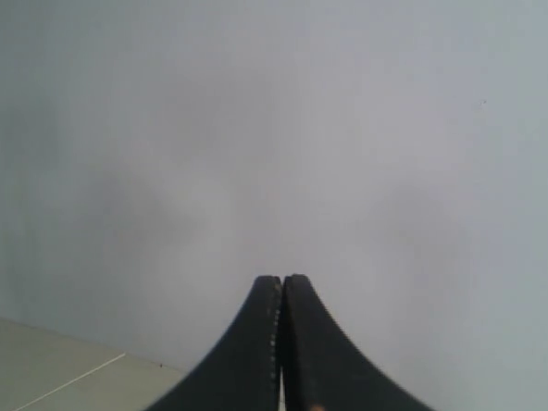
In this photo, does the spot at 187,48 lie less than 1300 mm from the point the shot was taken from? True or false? true
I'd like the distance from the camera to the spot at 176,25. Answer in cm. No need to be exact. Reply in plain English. The spot at 176,25 appears at a camera distance of 67 cm.
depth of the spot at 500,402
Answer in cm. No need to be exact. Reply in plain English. Along the camera's viewing axis, the spot at 500,402 is 59 cm out.
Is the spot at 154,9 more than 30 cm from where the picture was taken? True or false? true
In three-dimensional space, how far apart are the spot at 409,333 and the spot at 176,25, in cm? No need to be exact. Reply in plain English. The estimated distance from the spot at 176,25 to the spot at 409,333 is 55 cm.
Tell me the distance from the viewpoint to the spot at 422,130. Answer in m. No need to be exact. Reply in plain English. The range from the camera to the spot at 422,130 is 0.56 m.
